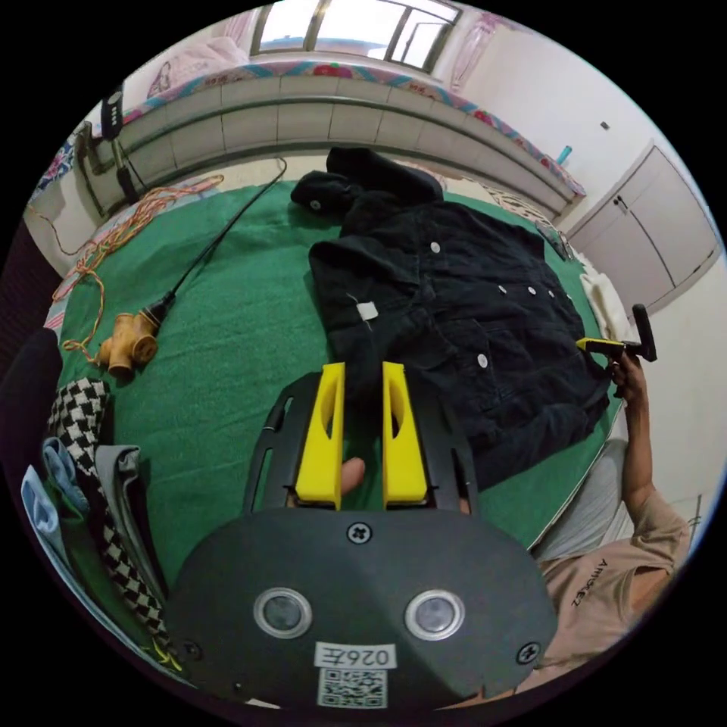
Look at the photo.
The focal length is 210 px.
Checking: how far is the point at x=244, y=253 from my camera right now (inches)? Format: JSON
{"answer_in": 9.6}
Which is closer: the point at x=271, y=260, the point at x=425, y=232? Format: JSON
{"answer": "point at x=271, y=260"}
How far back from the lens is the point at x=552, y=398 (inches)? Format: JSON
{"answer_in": 10.1}
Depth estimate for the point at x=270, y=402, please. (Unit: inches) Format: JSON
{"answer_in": 7.5}
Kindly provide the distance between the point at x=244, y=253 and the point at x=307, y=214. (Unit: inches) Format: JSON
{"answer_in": 4.6}
